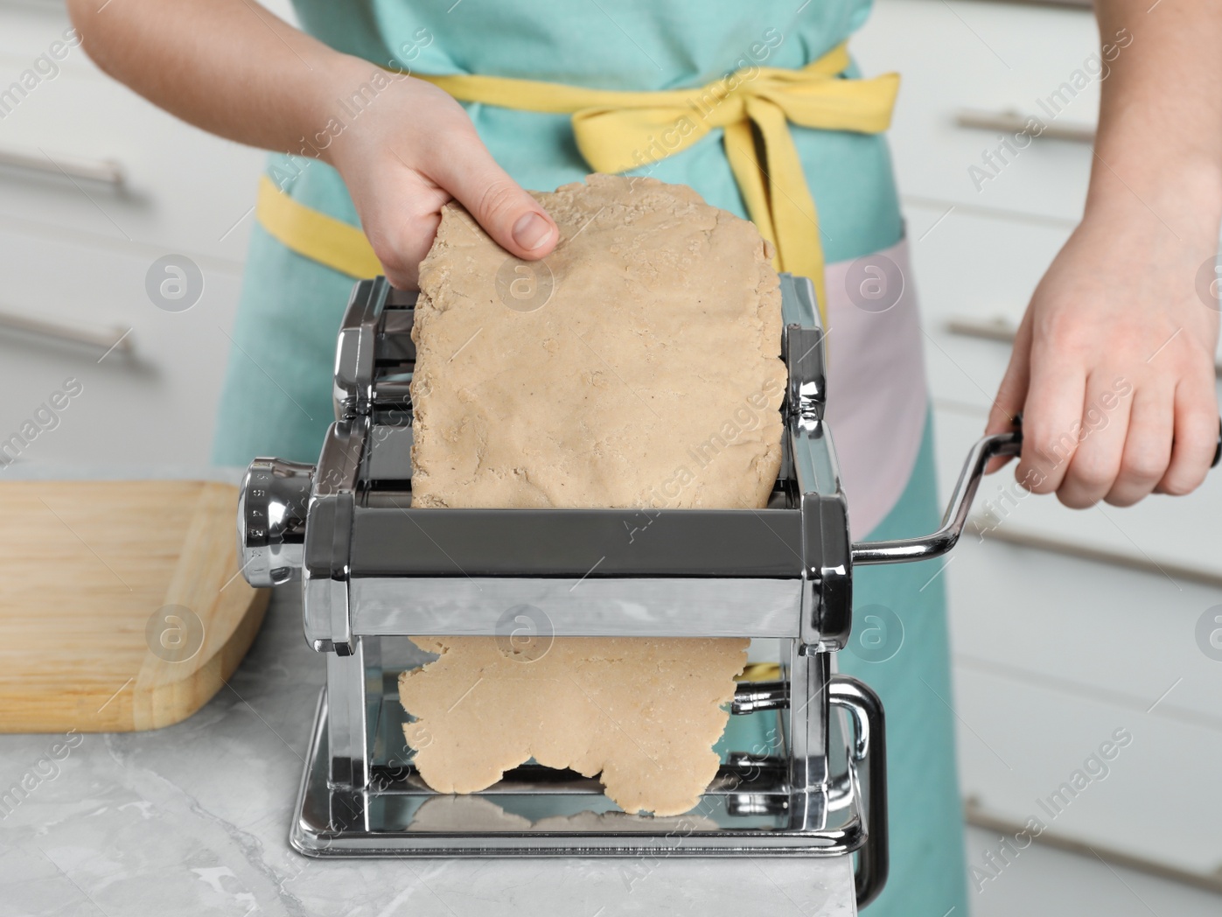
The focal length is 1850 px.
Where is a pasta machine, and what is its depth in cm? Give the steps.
Pixel: (574, 594)
Edge pixels: (244, 560), (876, 700)
Size in the image = sqrt((876 - 244)^2 + (700 - 560)^2) = 647 px
True size: about 24.0 cm
Distance = focal length * true size / size in the image = 1850 * 24.0 / 647 = 68.6 cm
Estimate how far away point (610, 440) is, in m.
0.668
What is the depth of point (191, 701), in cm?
76.7
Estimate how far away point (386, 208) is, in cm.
77.2
